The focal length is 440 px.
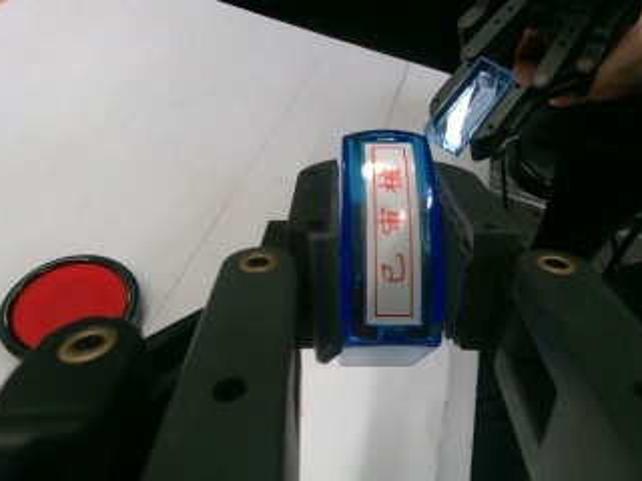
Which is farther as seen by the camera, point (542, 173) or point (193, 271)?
point (542, 173)

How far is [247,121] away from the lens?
1.282ft

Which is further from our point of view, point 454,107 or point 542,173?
point 542,173

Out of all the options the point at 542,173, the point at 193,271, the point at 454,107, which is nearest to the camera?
the point at 454,107

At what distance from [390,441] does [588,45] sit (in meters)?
0.230

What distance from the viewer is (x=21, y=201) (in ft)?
0.984

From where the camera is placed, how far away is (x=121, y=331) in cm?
6.4

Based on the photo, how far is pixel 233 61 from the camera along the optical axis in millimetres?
449

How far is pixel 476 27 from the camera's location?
239mm

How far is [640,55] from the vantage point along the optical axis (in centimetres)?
24.0

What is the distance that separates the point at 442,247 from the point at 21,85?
413 millimetres

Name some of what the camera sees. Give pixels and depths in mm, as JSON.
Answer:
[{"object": "blue stamp", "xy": [390, 249], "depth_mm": 95}]

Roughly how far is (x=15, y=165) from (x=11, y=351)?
0.504ft

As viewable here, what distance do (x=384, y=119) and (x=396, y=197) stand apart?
13.79 inches

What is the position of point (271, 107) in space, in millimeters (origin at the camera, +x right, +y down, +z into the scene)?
(-45, -125, 409)

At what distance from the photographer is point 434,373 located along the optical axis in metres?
0.262

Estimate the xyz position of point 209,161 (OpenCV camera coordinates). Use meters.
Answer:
(-0.088, -0.063, 0.351)

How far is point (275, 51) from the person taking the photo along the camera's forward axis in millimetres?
474
